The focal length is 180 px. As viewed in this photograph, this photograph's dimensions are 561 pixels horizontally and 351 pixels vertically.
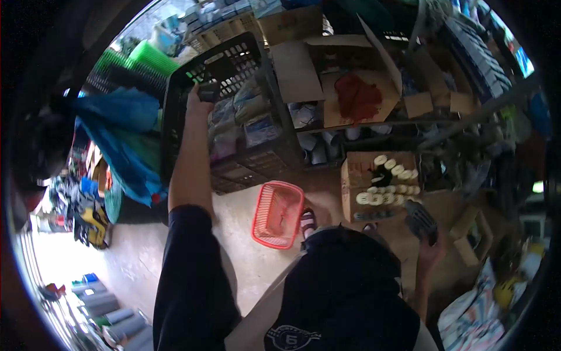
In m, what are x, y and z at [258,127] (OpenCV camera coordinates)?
(-0.082, -0.169, 0.570)

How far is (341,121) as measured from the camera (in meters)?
0.56

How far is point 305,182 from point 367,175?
569 millimetres

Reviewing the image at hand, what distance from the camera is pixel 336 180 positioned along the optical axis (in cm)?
147.0

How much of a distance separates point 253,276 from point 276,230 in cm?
44.8

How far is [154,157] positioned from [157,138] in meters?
0.05

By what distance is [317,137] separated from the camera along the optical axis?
99.3cm

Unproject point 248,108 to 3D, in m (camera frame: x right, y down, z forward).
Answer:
(-0.125, -0.248, 0.590)

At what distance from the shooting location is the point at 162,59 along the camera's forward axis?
93.2 cm

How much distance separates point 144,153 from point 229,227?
1.25m

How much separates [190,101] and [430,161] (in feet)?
4.72

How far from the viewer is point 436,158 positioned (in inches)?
37.12

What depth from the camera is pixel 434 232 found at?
32.8 cm

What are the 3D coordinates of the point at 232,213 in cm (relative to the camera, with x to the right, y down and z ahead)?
(-44.7, 29.9, 149.2)

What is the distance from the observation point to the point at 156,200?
14.13 inches

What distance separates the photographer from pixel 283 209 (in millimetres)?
1413

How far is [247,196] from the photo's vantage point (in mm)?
1508

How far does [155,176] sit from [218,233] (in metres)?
1.22
